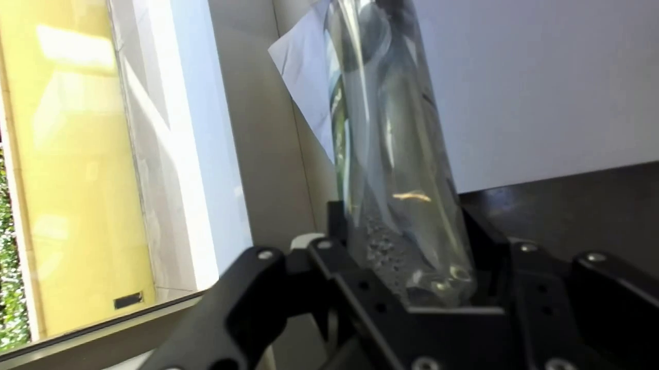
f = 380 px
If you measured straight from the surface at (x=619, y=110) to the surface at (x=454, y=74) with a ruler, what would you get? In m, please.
0.14
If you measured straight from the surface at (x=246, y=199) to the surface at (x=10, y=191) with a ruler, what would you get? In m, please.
3.66
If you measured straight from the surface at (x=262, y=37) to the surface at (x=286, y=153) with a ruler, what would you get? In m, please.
0.16
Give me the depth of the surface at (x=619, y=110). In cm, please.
28
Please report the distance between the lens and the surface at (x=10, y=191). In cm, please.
309
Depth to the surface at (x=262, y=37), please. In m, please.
0.50
